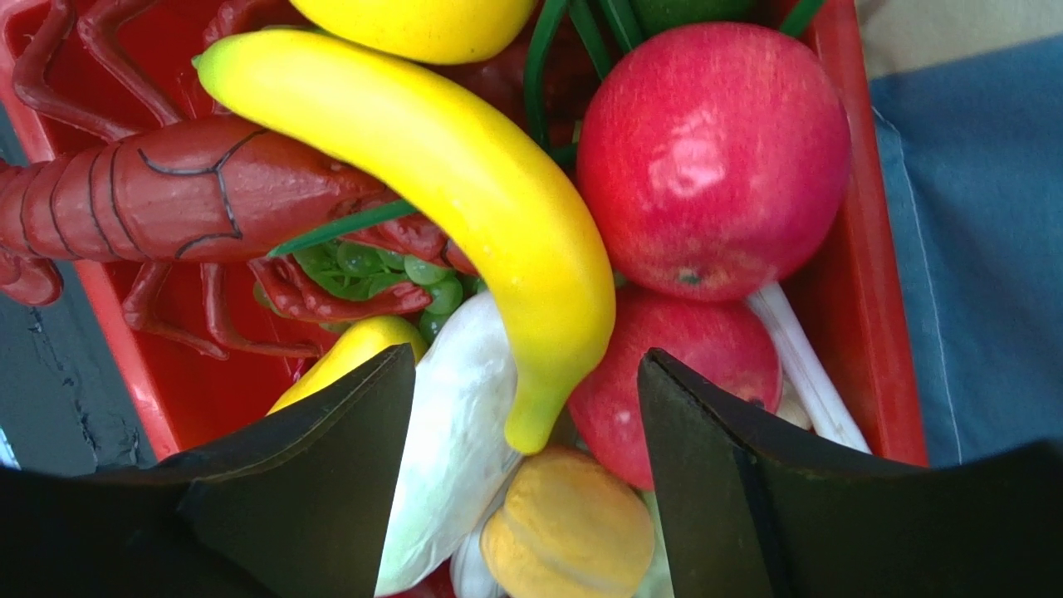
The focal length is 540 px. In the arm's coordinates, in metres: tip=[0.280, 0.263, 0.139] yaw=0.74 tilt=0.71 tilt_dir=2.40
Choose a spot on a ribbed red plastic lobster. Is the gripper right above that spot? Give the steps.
Ribbed red plastic lobster: pixel (201, 189)
Where the gripper would land: (523, 355)
Offset right in the image ≈ -0.106 m
Offset up in the image ≈ 0.048 m
Image right, in the arm's axes = (cos(yaw), sin(yaw)) = (cos(0.74), sin(0.74)) = (0.738, 0.674)
Image up, in the arm's axes = (-sin(yaw), cos(yaw)) = (-0.674, 0.738)
Move = offset right × image right + offset up × image up = -0.106 × (0.738, 0.674) + 0.048 × (-0.674, 0.738) = (-0.111, -0.036) m
New position = tip + move = (0.280, 0.263) + (-0.111, -0.036) = (0.169, 0.227) m
Distance to move = √((-0.111)² + (-0.036)²) = 0.117 m
Lined up (within 0.02 m)? 0.117 ≥ 0.02, so no
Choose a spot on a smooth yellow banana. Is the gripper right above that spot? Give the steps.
Smooth yellow banana: pixel (363, 105)
Where the gripper would land: (523, 355)
Offset right in the image ≈ -0.042 m
Offset up in the image ≈ 0.068 m
Image right, in the arm's axes = (cos(yaw), sin(yaw)) = (cos(0.74), sin(0.74)) = (0.738, 0.674)
Image up, in the arm's axes = (-sin(yaw), cos(yaw)) = (-0.674, 0.738)
Move = offset right × image right + offset up × image up = -0.042 × (0.738, 0.674) + 0.068 × (-0.674, 0.738) = (-0.077, 0.022) m
New position = tip + move = (0.280, 0.263) + (-0.077, 0.022) = (0.203, 0.285) m
Distance to move = √((-0.077)² + 0.022²) = 0.080 m
Lined up (within 0.02 m)? 0.080 ≥ 0.02, so no
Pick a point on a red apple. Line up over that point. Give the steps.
Red apple: pixel (714, 156)
Where the gripper would land: (523, 355)
Offset right in the image ≈ 0.049 m
Offset up in the image ≈ 0.054 m
Image right, in the arm's axes = (cos(yaw), sin(yaw)) = (cos(0.74), sin(0.74)) = (0.738, 0.674)
Image up, in the arm's axes = (-sin(yaw), cos(yaw)) = (-0.674, 0.738)
Move = offset right × image right + offset up × image up = 0.049 × (0.738, 0.674) + 0.054 × (-0.674, 0.738) = (0.000, 0.073) m
New position = tip + move = (0.280, 0.263) + (0.000, 0.073) = (0.280, 0.336) m
Distance to move = √(0.000² + 0.073²) = 0.073 m
Already lined up (within 0.02 m)? 0.073 ≥ 0.02, so no
